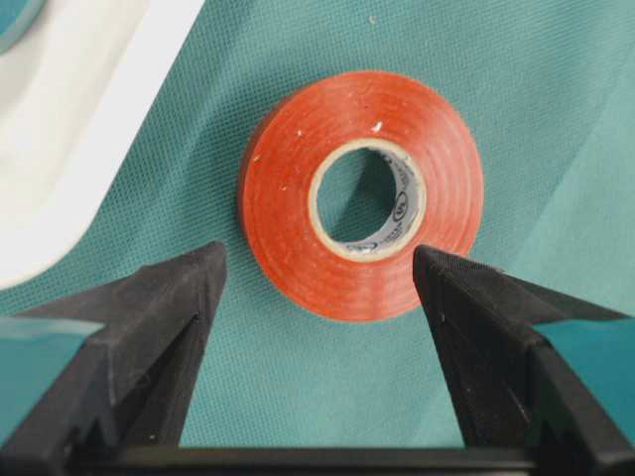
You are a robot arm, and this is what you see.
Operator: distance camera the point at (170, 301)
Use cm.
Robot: Approximately 12.5 cm.
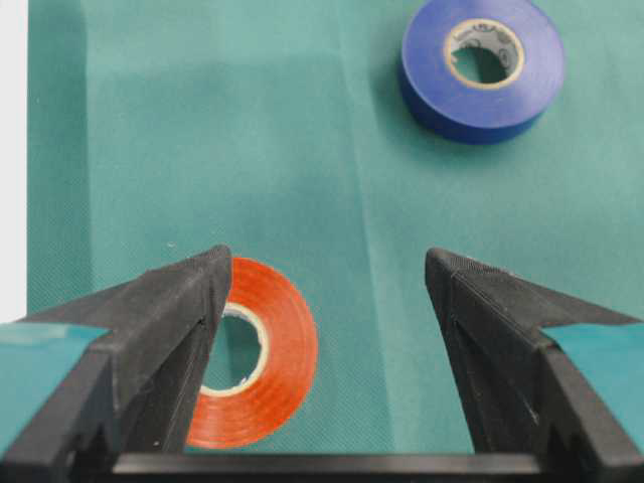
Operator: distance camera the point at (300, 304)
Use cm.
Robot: Approximately 25.7 cm.
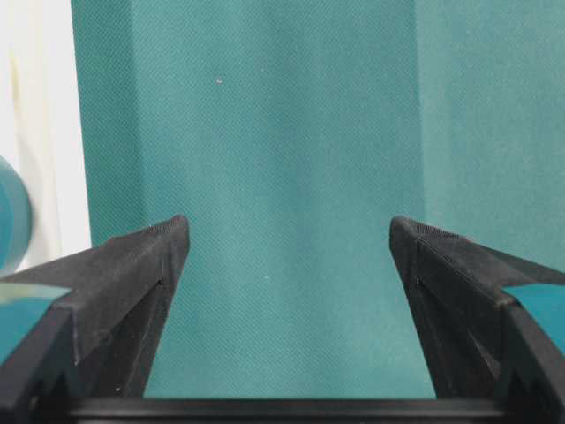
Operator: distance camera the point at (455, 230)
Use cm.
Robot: Approximately 24.5 cm.
